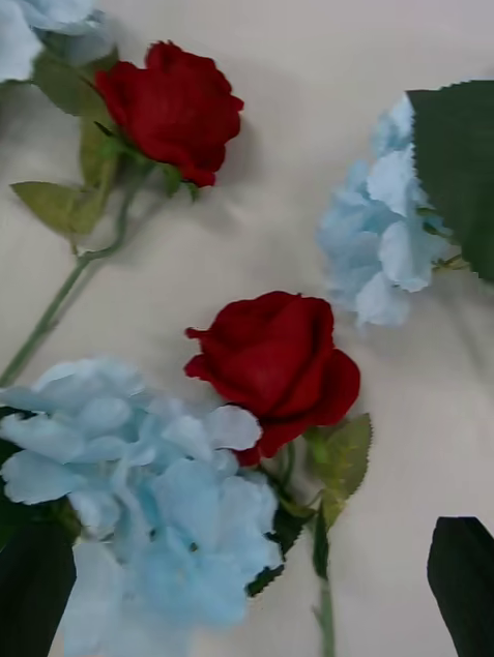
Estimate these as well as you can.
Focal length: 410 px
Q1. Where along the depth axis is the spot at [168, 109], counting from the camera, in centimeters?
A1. About 21.9 centimeters

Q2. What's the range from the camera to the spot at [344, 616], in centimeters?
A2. About 24.3 centimeters

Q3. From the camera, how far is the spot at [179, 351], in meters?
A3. About 0.272 meters

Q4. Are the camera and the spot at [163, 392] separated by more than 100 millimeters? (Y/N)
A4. Y

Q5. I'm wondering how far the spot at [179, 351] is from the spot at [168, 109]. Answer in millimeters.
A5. About 145 millimeters

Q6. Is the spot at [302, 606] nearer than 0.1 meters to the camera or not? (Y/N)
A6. N

